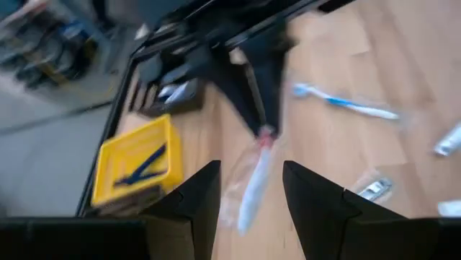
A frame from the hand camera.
Looking down the gripper's axis, how far ahead of the tips is the toothbrush at (303, 89)? No need to be exact. Reply in plain English.
=> Estimated 27 centimetres.
Before grasping the toothbrush at (303, 89), should you move the gripper right?
=> yep
